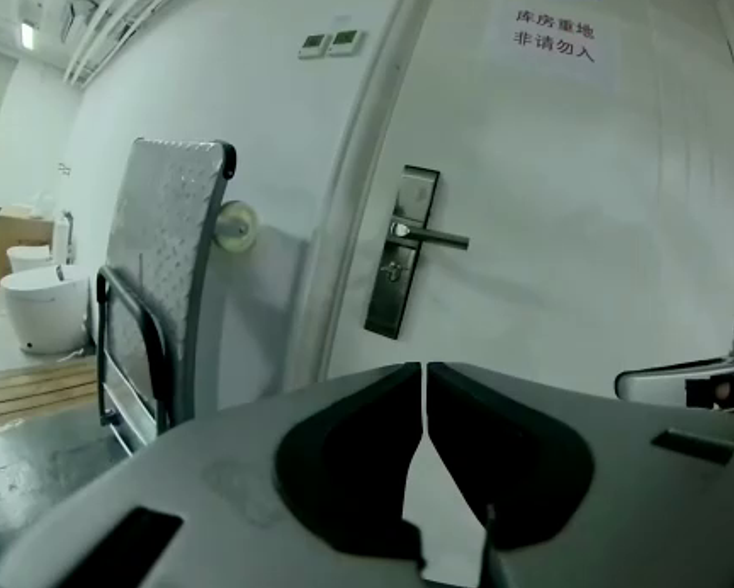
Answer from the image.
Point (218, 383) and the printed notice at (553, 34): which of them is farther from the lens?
Point (218, 383) sits farther back.
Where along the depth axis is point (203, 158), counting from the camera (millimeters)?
I'd estimate 445 millimeters.
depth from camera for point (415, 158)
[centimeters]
That's 42.6 centimeters.
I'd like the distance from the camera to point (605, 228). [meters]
Point (605, 228) sits about 0.315 meters away.
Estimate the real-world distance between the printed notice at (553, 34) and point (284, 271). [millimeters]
798 millimeters
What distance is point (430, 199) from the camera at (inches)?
16.6 inches.
